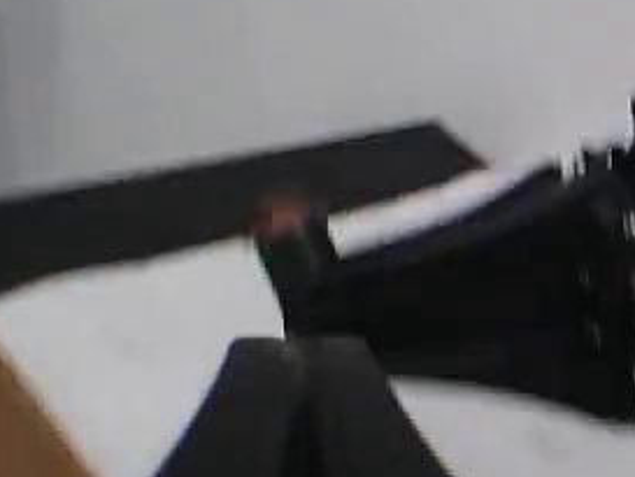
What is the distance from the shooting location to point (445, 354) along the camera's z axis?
9.85 inches

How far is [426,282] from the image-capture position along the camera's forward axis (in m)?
0.25

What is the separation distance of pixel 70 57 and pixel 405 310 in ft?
3.09

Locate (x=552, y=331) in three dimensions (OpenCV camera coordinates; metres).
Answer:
(0.049, 0.019, 0.246)

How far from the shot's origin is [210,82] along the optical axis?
101.0 centimetres

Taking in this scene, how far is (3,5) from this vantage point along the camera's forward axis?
1187mm

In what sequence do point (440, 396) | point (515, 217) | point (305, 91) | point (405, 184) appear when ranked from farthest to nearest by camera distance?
point (305, 91)
point (405, 184)
point (440, 396)
point (515, 217)

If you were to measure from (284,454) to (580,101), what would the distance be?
694mm

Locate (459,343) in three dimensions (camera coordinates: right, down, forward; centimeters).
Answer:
(3.0, 2.2, 24.9)

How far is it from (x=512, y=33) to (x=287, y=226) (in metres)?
0.56

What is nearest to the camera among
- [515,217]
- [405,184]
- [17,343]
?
[515,217]

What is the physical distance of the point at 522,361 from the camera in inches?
9.76

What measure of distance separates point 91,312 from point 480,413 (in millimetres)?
220

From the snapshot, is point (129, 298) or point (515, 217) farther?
point (129, 298)

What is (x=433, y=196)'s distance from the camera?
0.77 meters

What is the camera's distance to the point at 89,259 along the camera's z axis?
59.4 cm

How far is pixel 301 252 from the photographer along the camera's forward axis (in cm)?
25.4

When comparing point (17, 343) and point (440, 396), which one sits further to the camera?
point (440, 396)

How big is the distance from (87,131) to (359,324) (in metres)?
0.93

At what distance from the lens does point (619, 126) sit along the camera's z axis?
74.6 centimetres

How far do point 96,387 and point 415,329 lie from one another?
0.31 metres

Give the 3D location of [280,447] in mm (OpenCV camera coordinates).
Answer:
(-3, 17, 95)

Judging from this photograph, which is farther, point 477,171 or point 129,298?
point 477,171
